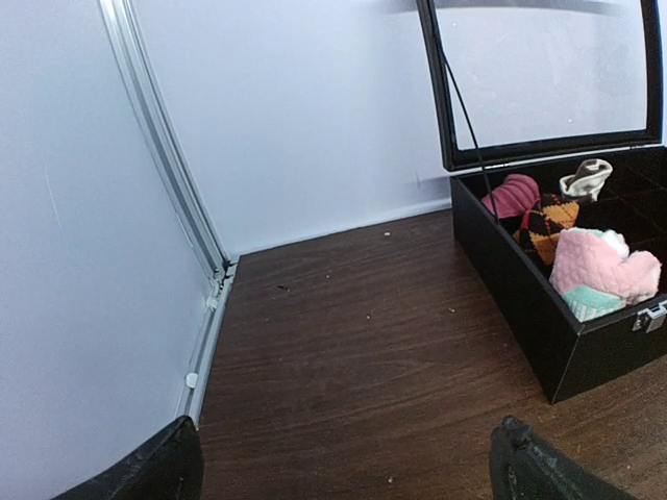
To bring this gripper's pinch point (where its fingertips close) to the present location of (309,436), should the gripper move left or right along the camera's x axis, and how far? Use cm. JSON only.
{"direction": "left", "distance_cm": 2.6}

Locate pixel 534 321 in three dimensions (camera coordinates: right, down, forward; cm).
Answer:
(13.5, 4.3, 22.1)

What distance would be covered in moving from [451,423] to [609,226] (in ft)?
0.841

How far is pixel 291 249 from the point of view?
45.8 cm

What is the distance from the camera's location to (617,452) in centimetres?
15.8

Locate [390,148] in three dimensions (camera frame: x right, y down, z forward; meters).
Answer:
(0.062, -0.147, 0.441)

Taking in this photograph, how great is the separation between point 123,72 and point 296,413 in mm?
417

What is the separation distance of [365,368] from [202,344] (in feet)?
0.604

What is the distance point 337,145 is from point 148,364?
1.107ft

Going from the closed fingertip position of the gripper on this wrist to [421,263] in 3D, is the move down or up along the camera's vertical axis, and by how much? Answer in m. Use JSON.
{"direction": "up", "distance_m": 0.050}

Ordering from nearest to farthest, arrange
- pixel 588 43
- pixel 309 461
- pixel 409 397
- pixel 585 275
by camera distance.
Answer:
pixel 585 275 < pixel 309 461 < pixel 409 397 < pixel 588 43

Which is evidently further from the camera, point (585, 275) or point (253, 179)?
point (253, 179)

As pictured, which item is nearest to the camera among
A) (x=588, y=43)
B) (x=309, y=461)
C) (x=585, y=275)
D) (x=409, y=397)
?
(x=585, y=275)

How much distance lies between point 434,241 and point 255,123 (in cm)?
26.5

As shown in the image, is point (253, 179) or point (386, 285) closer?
point (386, 285)

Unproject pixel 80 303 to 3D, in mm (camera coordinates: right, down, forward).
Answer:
(-210, 34, 226)

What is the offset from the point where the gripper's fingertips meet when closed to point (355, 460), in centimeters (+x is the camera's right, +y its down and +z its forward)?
(0.8, 8.2, 11.8)

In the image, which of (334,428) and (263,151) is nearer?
(334,428)

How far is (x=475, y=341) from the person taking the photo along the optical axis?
272 millimetres

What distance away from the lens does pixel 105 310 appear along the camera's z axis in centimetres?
25.5

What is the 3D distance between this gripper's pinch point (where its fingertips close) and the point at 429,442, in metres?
0.148

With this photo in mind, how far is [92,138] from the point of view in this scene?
0.267 m

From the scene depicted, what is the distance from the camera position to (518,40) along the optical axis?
1.033ft

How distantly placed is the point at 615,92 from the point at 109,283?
2.095ft

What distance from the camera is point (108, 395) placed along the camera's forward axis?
228 mm

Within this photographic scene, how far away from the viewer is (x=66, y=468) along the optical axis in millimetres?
158

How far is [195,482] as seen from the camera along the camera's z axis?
3.50 inches
